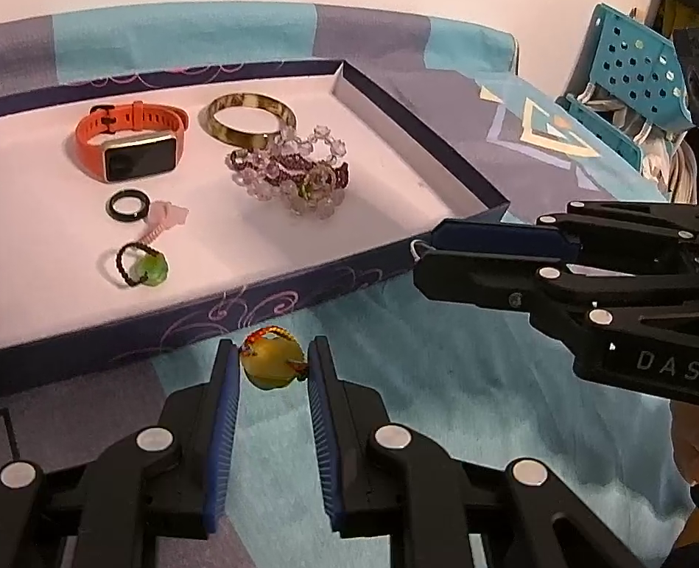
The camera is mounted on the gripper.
How far does the camera sit from the navy jewelry box seen at column 156, row 334, in centimeters? Digits only.
15.7
Which sits further from the lens, the pink clip seen at column 167, row 219 or the yellow-orange bead charm seen at column 270, row 359?
pink clip
Which of the blue chair seen at column 627, row 72 and the orange smartwatch seen at column 127, row 144 is at the front, depth-wise?
orange smartwatch
Which is farther away in this picture, the surface at column 473, row 293 or the surface at column 195, row 51?
surface at column 195, row 51
How far back from the lens is the surface at column 546, row 428, in centimeters? Digits only.
20.3
Seen from the camera, which is farther off, the surface at column 88, row 456 or the surface at column 284, row 146?
surface at column 284, row 146
What's the distance from my viewpoint to the surface at column 405, row 53, in centimeters? Digits only.
49.8
